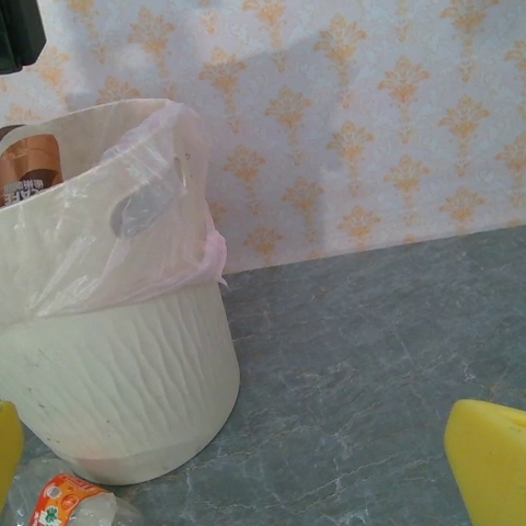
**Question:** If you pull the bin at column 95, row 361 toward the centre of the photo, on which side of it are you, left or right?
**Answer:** right

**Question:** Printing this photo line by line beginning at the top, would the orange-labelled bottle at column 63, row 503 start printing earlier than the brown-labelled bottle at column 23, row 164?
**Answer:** no

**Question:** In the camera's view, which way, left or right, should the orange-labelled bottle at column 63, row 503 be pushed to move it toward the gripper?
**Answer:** right

